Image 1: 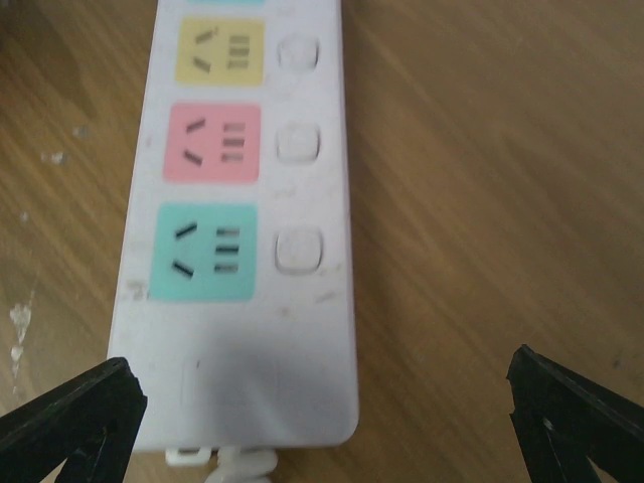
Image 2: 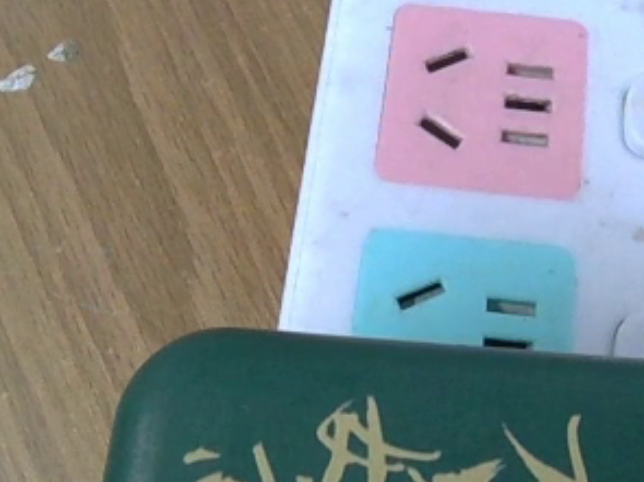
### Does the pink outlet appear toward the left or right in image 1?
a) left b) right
a

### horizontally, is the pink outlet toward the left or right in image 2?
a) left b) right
b

